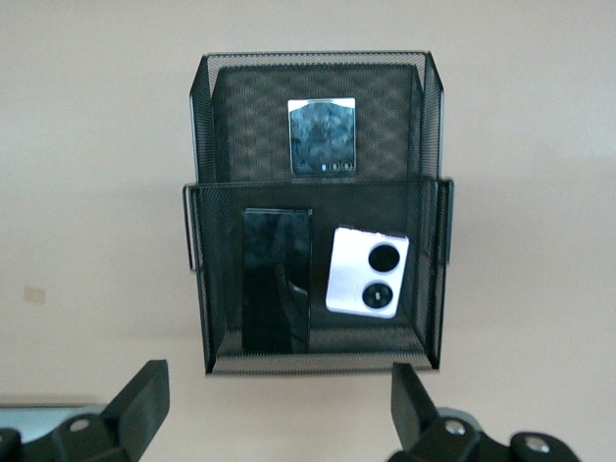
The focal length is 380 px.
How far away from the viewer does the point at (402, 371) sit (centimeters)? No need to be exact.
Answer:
14 cm
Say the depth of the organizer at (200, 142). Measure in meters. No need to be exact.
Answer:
0.39 m
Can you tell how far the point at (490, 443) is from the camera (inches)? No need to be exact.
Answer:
4 in
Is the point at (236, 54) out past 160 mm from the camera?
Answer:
Yep
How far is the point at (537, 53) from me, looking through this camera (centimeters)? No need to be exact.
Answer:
48 cm
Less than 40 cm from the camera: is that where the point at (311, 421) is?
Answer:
Nope
